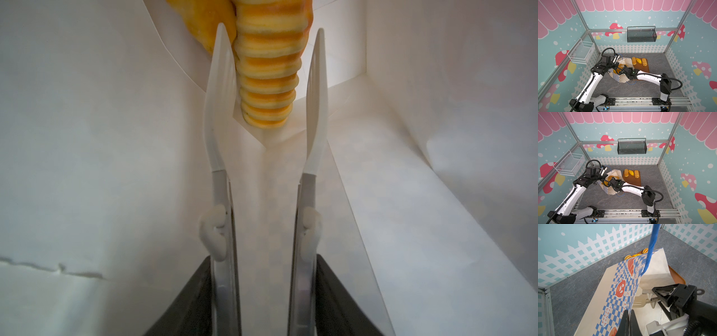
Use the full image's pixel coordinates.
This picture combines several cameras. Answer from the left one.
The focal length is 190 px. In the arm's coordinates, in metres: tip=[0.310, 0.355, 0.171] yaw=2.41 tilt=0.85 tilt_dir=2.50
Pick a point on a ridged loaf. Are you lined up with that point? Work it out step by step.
Ridged loaf: at (268, 73)
Where the gripper would land if lowered vertically: (261, 268)
Offset right in the image ≈ 0.086 m
Offset up in the image ≈ 0.085 m
Image right, in the arm's axes = (cos(yaw), sin(yaw)) = (cos(2.41), sin(2.41)) = (-0.744, 0.668)
Image up, in the arm's axes = (-sin(yaw), cos(yaw)) = (-0.668, -0.744)
Move = offset right × image right + offset up × image up = 0.086 × (-0.744, 0.668) + 0.085 × (-0.668, -0.744) = (-0.121, -0.006) m
Goal = tip + move = (0.310, 0.355) + (-0.121, -0.006) = (0.189, 0.349) m
Length of the move = √((-0.121)² + (-0.006)²) = 0.121 m
Lined up (within 0.02 m)? 0.121 ≥ 0.02, so no
